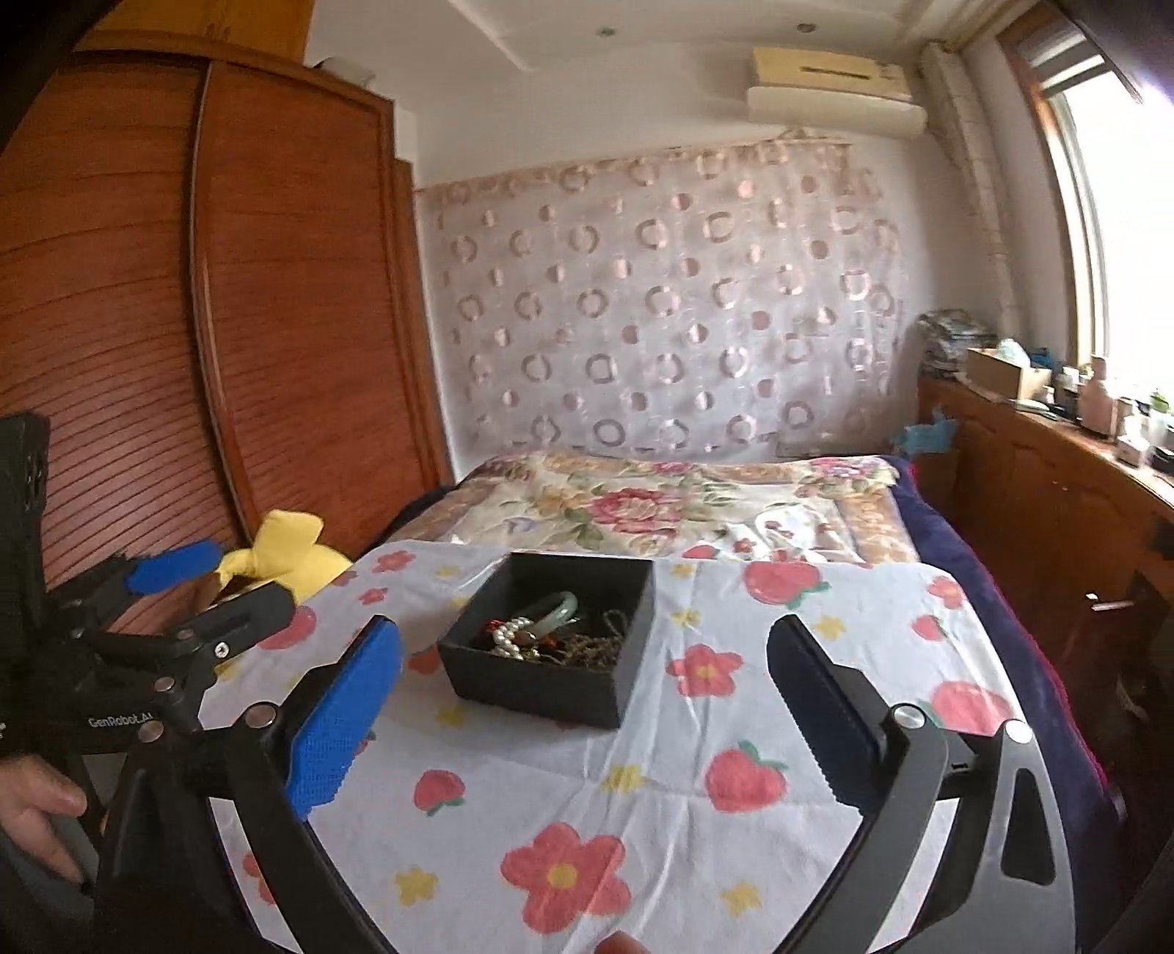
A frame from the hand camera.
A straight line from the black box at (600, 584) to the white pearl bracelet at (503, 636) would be 9.4 centimetres long.
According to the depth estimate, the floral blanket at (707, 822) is 19.4 centimetres from the camera.
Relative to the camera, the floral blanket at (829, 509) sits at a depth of 106.1 centimetres.
